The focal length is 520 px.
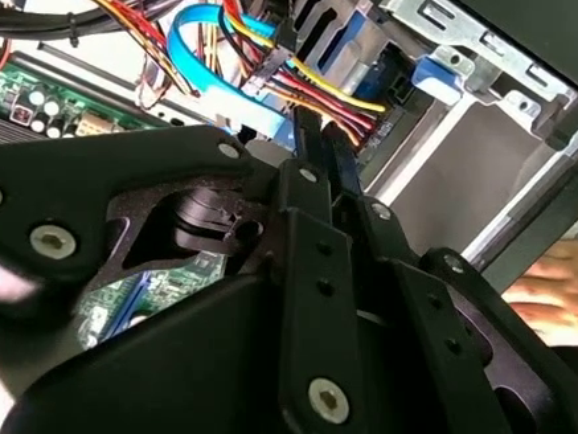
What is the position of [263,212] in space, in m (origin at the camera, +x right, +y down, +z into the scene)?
(-0.006, -0.001, 0.123)

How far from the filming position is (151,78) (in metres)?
0.295

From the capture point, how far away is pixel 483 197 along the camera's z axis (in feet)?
0.789

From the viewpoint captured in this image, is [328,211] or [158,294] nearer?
[328,211]

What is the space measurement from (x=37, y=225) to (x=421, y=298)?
6.5cm

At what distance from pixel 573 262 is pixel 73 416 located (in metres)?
0.474

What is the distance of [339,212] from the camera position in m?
0.136

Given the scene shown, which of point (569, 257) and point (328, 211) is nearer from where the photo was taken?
point (328, 211)

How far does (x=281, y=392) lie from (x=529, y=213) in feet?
0.562

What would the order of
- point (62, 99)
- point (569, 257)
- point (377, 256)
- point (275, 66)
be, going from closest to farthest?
point (377, 256)
point (275, 66)
point (62, 99)
point (569, 257)

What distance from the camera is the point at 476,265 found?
0.218 m

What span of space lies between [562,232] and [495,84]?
0.067 metres

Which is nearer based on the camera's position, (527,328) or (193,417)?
(193,417)

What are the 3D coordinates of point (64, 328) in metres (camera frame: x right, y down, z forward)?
(-0.031, 0.015, 0.073)

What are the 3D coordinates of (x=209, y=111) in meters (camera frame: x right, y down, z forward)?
(-0.051, -0.067, 0.329)

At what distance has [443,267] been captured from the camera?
12.3 cm

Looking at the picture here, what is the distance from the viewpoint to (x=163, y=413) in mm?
64

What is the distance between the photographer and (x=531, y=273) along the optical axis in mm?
449

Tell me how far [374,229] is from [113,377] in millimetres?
77

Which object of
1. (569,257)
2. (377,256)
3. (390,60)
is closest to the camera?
(377,256)

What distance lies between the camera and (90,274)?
2.80 inches

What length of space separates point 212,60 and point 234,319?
18.5 cm

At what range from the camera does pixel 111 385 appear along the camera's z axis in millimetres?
64
